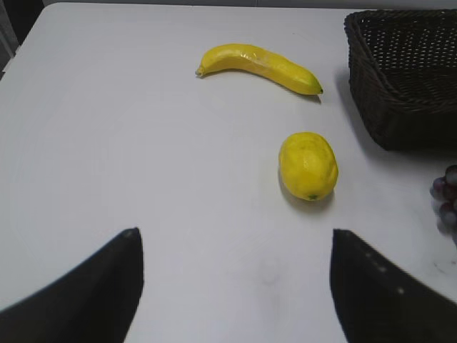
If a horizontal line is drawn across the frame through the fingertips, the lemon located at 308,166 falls above it.
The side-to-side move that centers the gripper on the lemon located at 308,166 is 7 centimetres right.
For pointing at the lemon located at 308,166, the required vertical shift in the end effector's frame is down.
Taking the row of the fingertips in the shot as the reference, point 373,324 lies below it.
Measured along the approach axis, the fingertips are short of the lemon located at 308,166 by 21 centimetres.
